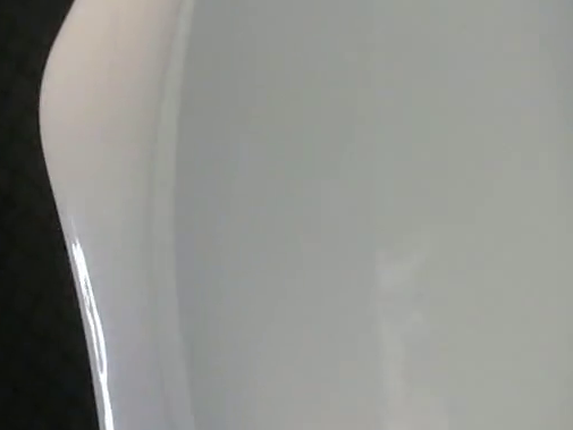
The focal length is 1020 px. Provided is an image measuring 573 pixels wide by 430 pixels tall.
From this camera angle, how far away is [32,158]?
372 millimetres

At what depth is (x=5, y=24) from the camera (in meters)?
0.379

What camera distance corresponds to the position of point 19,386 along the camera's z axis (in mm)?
371

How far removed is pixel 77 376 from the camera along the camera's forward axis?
1.183 ft

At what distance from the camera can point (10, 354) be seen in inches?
14.70

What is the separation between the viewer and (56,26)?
0.369 m

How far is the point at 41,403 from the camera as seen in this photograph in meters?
0.367

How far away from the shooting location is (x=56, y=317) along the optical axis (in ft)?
1.199
